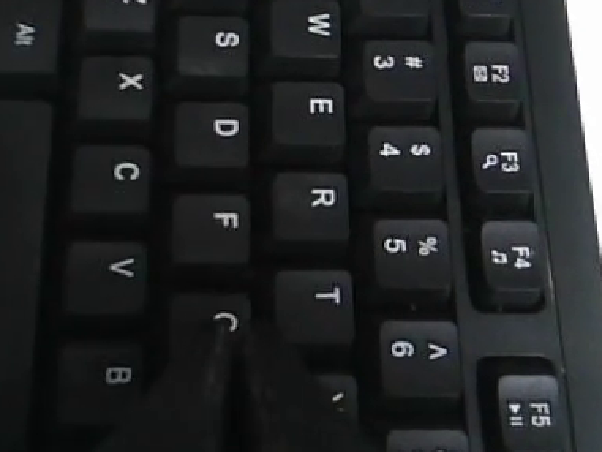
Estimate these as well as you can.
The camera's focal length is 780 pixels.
Work out how far the spot at pixel (95,49) is from the spot at pixel (124,206). (in centimetres) Format: JSON Answer: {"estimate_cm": 3.4}
From this vantage point, how far off is the spot at pixel (26,147) in centimetres? Format: JSON Answer: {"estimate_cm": 14.4}
How far is the spot at pixel (327,59) from where the picture was taken in centimetres? Format: JSON Answer: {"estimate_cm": 15.8}
Given 30 centimeters, is the spot at pixel (381,291) nearer the camera than that? Format: JSON Answer: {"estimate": true}
What is the depth value of the spot at pixel (318,86) in centimetres? Format: JSON Answer: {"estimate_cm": 15.6}
The spot at pixel (95,49) is how far from the camera in centimetres? Format: JSON Answer: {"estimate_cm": 15.3}
Find the distance between the spot at pixel (124,206) and the camera. (in centimetres) Format: JSON Answer: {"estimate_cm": 14.4}
